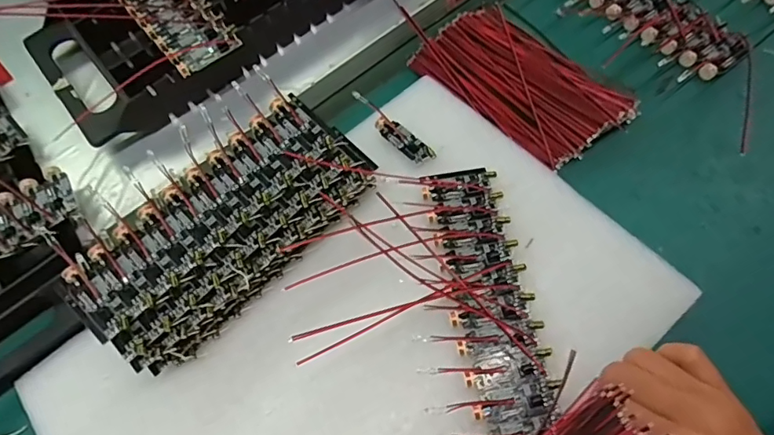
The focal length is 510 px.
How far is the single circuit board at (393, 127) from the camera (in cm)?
33.3
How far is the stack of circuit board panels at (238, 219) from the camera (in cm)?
28.8
